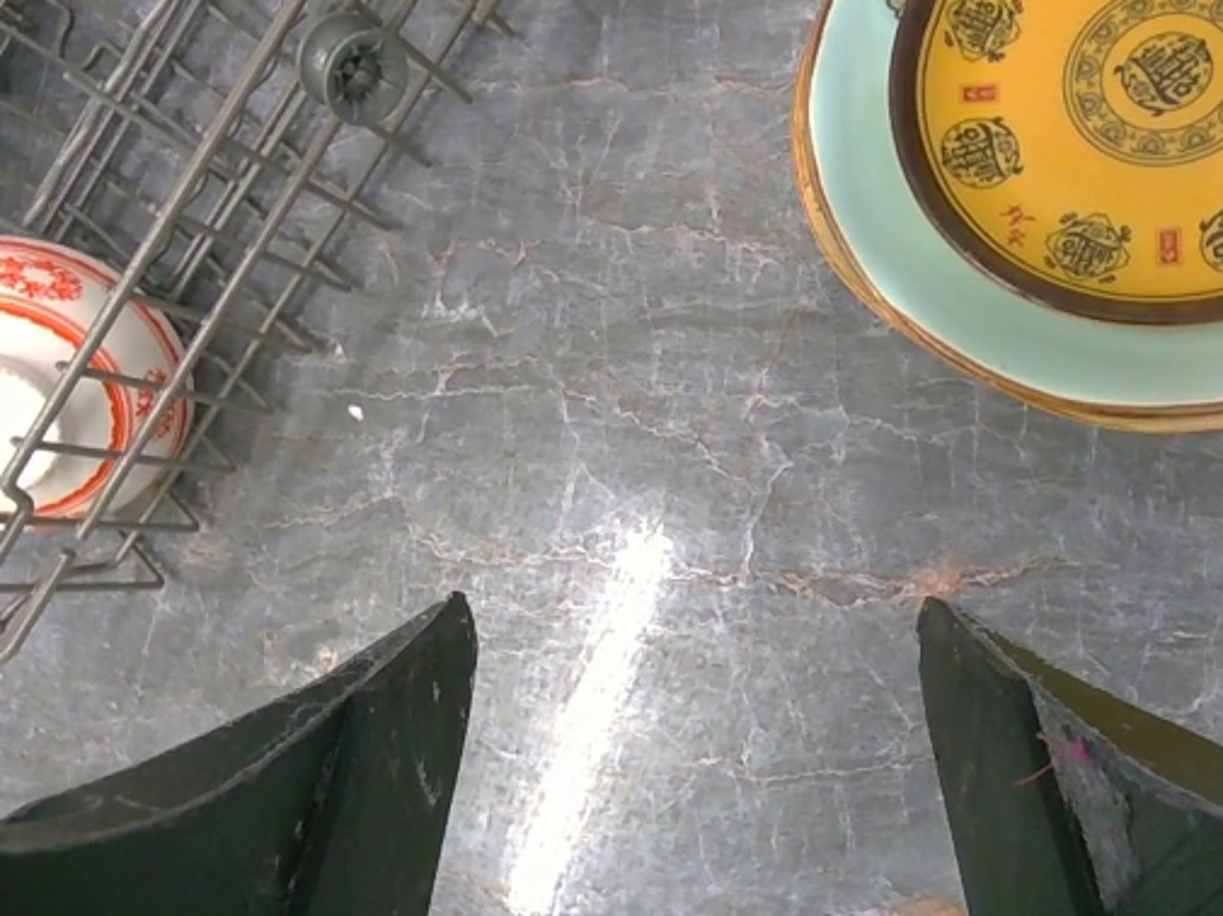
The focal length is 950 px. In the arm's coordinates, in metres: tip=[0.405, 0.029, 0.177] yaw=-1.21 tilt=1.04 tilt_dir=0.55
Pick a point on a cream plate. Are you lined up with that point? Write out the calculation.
Cream plate: pixel (1086, 362)
Where the gripper would land if lowered vertically: (854, 630)
Gap right in the image ≈ 0.071 m
Gap up in the image ≈ 0.070 m
Image right, in the arm's axes = (cos(yaw), sin(yaw)) = (cos(-1.21), sin(-1.21)) = (0.353, -0.936)
Image up, in the arm's axes = (-sin(yaw), cos(yaw)) = (0.936, 0.353)
Move = gap right × image right + gap up × image up = 0.071 × (0.353, -0.936) + 0.070 × (0.936, 0.353) = (0.091, -0.042) m
New position = tip + move = (0.405, 0.029) + (0.091, -0.042) = (0.496, -0.013) m
Length of the move = √(0.091² + (-0.042)²) = 0.100 m
Lined up (within 0.02 m)? 0.100 ≥ 0.02, so no
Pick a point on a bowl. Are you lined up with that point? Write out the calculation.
Bowl: pixel (20, 301)
Where the gripper would land if lowered vertically: (854, 630)
Gap right in the image ≈ -0.272 m
Gap up in the image ≈ 0.113 m
Image right, in the arm's axes = (cos(yaw), sin(yaw)) = (cos(-1.21), sin(-1.21)) = (0.353, -0.936)
Image up, in the arm's axes = (-sin(yaw), cos(yaw)) = (0.936, 0.353)
Move = gap right × image right + gap up × image up = -0.272 × (0.353, -0.936) + 0.113 × (0.936, 0.353) = (0.010, 0.294) m
New position = tip + move = (0.405, 0.029) + (0.010, 0.294) = (0.415, 0.323) m
Length of the move = √(0.010² + 0.294²) = 0.294 m
Lined up (within 0.02 m)? 0.294 ≥ 0.02, so no
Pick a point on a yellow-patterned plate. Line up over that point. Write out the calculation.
Yellow-patterned plate: pixel (1166, 117)
Where the gripper would land if lowered vertically: (854, 630)
Gap right in the image ≈ 0.097 m
Gap up in the image ≈ 0.142 m
Image right, in the arm's axes = (cos(yaw), sin(yaw)) = (cos(-1.21), sin(-1.21)) = (0.353, -0.936)
Image up, in the arm's axes = (-sin(yaw), cos(yaw)) = (0.936, 0.353)
Move = gap right × image right + gap up × image up = 0.097 × (0.353, -0.936) + 0.142 × (0.936, 0.353) = (0.167, -0.041) m
New position = tip + move = (0.405, 0.029) + (0.167, -0.041) = (0.572, -0.012) m
Length of the move = √(0.167² + (-0.041)²) = 0.172 m
Lined up before the move (within 0.02 m)? 0.172 ≥ 0.02, so no
